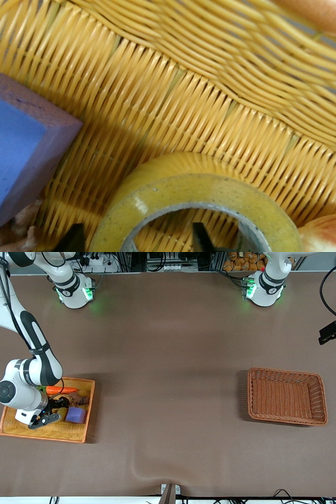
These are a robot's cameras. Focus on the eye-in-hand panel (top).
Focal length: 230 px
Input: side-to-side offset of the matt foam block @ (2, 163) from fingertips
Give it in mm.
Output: Maybe 55 mm left.
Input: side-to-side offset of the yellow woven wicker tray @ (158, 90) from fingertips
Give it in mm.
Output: Maybe 14 mm right.
